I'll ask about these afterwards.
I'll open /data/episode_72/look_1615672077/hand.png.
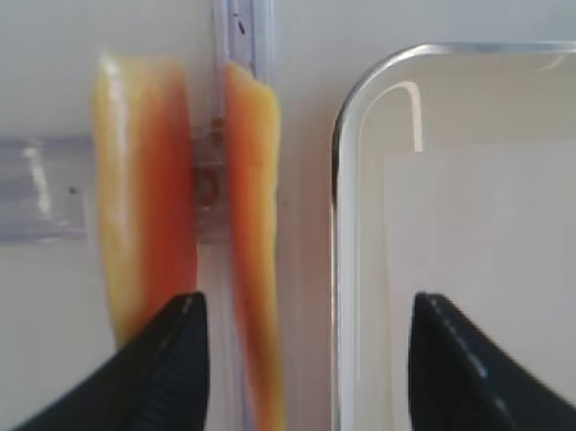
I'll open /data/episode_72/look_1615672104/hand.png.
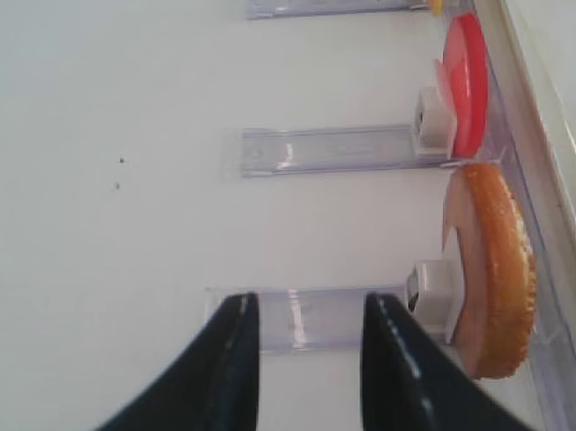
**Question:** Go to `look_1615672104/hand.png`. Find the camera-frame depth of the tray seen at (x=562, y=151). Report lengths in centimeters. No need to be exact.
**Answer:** 39

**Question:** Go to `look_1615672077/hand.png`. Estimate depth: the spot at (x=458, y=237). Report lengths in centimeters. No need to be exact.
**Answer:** 22

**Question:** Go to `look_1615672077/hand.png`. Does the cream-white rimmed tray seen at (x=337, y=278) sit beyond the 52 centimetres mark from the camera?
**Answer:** no

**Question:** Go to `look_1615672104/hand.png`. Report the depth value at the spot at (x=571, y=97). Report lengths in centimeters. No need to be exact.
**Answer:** 41

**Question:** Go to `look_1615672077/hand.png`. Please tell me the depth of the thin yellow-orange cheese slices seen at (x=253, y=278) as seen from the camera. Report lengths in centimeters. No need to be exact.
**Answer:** 12

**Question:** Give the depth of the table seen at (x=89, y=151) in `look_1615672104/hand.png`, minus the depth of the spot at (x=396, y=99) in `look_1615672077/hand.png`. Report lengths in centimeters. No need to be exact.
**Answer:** 21

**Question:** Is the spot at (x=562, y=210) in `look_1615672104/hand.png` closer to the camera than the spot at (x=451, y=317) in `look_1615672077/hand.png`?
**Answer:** no

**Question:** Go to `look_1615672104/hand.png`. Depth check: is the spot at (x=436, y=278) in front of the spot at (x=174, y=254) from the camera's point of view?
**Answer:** yes

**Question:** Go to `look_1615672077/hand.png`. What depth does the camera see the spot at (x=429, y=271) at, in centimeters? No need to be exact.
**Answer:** 22

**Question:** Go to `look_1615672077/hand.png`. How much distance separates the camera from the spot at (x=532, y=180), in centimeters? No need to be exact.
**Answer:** 21

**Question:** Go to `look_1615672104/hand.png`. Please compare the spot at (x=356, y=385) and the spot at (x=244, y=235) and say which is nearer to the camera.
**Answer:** spot at (x=356, y=385)

